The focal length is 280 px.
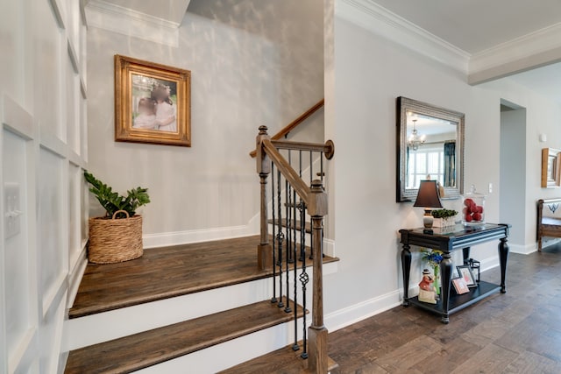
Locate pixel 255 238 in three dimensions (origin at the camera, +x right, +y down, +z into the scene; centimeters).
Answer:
(-27, 57, 309)

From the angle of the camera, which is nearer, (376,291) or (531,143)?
(376,291)

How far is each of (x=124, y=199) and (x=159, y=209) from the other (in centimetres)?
44

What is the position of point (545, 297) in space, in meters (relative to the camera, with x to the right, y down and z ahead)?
(2.76, 1.15, 2.93)

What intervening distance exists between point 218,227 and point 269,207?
653mm

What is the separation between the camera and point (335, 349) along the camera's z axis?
2.06m

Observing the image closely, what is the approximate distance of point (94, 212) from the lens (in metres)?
2.49

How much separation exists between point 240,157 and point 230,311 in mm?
1810

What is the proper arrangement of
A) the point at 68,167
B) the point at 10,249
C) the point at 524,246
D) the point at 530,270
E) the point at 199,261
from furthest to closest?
the point at 524,246 > the point at 530,270 > the point at 199,261 > the point at 68,167 > the point at 10,249

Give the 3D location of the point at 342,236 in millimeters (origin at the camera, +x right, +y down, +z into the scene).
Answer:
(522, 414, 2375)

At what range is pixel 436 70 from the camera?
3.13 meters

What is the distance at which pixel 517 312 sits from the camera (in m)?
2.61

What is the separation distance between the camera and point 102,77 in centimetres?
248

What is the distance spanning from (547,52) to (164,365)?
4270 millimetres

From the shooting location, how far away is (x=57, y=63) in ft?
4.09

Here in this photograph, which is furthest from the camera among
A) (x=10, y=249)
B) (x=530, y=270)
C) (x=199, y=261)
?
(x=530, y=270)

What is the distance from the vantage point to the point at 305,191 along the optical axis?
151 cm

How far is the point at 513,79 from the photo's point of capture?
13.3 feet

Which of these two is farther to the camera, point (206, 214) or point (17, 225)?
point (206, 214)

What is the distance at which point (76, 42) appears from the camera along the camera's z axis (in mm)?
1813

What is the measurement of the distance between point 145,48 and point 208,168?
127 centimetres

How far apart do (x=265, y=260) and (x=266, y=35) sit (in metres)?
2.69

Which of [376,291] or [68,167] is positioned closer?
[68,167]
